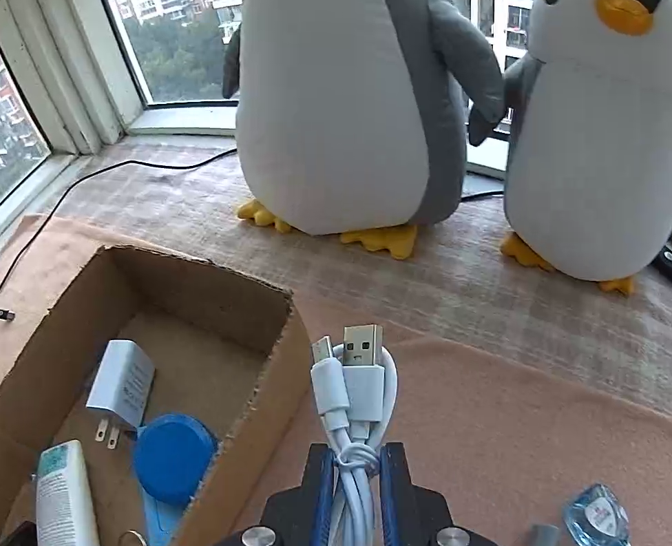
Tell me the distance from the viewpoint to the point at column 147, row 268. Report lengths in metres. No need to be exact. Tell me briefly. The z-distance from the camera to the point at column 147, row 268 is 0.26 metres.
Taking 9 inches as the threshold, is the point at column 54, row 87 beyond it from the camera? yes
